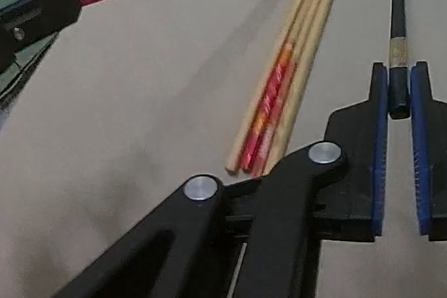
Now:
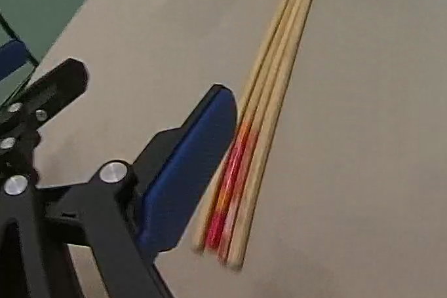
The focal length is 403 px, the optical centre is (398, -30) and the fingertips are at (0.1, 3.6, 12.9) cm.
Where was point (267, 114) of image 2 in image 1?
[307, 46]
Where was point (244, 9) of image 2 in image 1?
out of view
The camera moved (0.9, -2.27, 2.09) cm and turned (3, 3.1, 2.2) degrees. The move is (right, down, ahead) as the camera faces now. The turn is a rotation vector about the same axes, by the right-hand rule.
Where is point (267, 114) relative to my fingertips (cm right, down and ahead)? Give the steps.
Same point in image 1: (307, 46)
Lens distortion: too large to triangulate
Depth ≈ 21.5 cm
Right of the camera ≈ -7.6 cm
Down from the camera ≈ 8.4 cm
Offset = (right, down, depth) − fingertips = (-7.6, 8.4, 21.5) − (0.1, 3.6, 12.9) = (-7.7, 4.8, 8.6) cm
Would closing now pinch that exact spot? no
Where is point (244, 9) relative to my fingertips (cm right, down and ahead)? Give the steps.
Same point in image 1: out of view, so can't triangulate
Depth ≈ 30.0 cm
Right of the camera ≈ -12.1 cm
Down from the camera ≈ 3.1 cm
Offset = (right, down, depth) − fingertips = (-12.1, 3.1, 30.0) − (0.1, 3.6, 12.9) = (-12.2, -0.5, 17.1) cm
Would closing now pinch that exact spot? no
